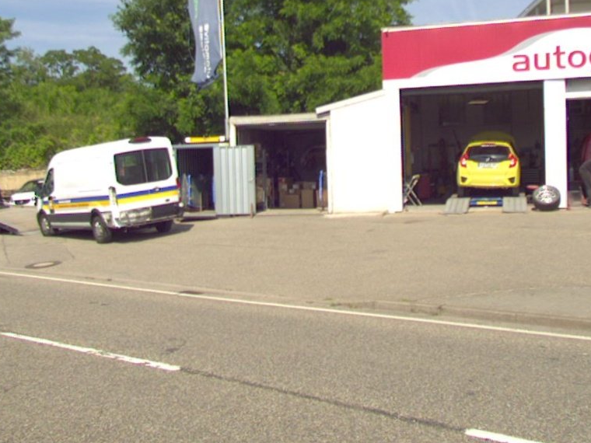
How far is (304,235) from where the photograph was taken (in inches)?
728

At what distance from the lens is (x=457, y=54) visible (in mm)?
20229

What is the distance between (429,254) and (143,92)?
2031cm

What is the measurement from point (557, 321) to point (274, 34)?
2630 centimetres

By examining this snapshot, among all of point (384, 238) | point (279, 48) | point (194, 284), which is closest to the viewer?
point (194, 284)

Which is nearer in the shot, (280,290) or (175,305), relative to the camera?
(175,305)

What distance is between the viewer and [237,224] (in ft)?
69.8

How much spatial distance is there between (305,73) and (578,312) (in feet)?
73.3

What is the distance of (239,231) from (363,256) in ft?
18.2

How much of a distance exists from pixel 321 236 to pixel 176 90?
1690 cm

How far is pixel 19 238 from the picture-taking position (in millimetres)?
23659

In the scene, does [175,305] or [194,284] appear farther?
[194,284]

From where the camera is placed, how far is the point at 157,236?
67.7 feet

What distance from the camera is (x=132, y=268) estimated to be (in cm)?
1590

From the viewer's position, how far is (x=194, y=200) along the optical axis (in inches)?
915

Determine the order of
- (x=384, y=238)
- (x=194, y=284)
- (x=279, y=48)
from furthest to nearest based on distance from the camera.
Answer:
(x=279, y=48), (x=384, y=238), (x=194, y=284)

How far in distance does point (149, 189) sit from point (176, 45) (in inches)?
544

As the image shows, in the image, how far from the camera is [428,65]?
2044 cm

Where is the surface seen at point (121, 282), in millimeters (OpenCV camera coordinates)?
(-3196, 1079, 14222)

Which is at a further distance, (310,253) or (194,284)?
(310,253)

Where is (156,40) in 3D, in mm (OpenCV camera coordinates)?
(-5821, -7376, 32068)

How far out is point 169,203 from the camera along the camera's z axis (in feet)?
64.4

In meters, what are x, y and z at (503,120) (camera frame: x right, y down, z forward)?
(7.58, -3.62, 28.39)
